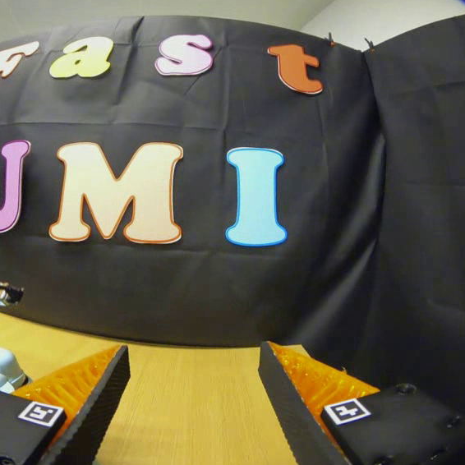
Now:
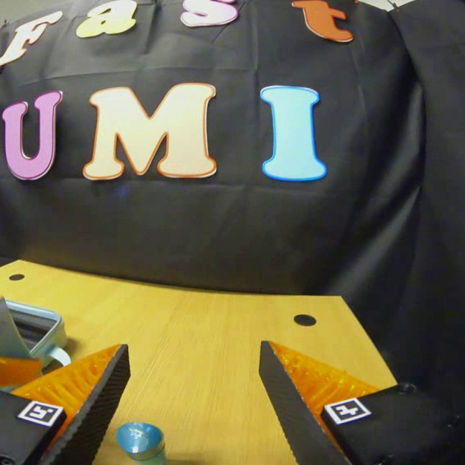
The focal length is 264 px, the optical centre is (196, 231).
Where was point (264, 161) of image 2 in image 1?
[227, 227]
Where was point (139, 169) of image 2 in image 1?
[105, 233]
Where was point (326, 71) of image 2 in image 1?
[293, 128]
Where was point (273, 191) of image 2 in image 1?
[235, 256]
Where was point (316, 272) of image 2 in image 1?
[276, 327]
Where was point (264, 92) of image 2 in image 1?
[230, 154]
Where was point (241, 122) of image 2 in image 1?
[207, 186]
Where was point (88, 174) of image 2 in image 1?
[54, 235]
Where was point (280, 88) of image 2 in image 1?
[247, 150]
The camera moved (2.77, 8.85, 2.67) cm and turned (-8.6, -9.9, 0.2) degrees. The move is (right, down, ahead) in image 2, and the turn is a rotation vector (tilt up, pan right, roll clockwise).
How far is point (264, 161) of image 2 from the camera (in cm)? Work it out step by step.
In image 1: (227, 227)
Lens distortion: too large to triangulate
Estimated depth ~ 67.2 cm
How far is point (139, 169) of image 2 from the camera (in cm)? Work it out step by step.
In image 1: (105, 233)
Lens distortion: too large to triangulate
Estimated depth ~ 70.8 cm
